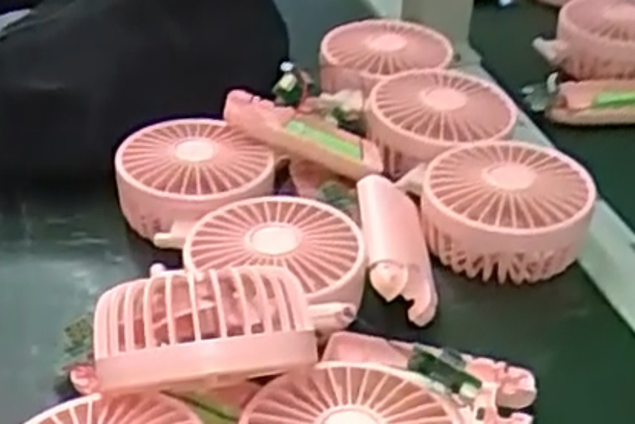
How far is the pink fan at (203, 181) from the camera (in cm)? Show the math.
Edge pixels: (115, 181), (274, 181)
Physical size ≈ 9.0 cm
Size in pixels = 274 - 115 = 159 px
Focal length ≈ 960 px
Depth = focal length × physical size / size in pixels = 960 × 9.0 / 159 = 54.3 cm
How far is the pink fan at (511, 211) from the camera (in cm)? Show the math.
Edge pixels: (402, 184), (595, 184)
Physical size ≈ 10.5 cm
Size in pixels = 595 - 402 = 193 px
Depth = focal length × physical size / size in pixels = 960 × 10.5 / 193 = 52.2 cm
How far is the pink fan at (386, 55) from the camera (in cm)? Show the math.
Edge pixels: (319, 57), (453, 57)
Physical size ≈ 9.0 cm
Size in pixels = 453 - 319 = 134 px
Depth = focal length × physical size / size in pixels = 960 × 9.0 / 134 = 64.5 cm
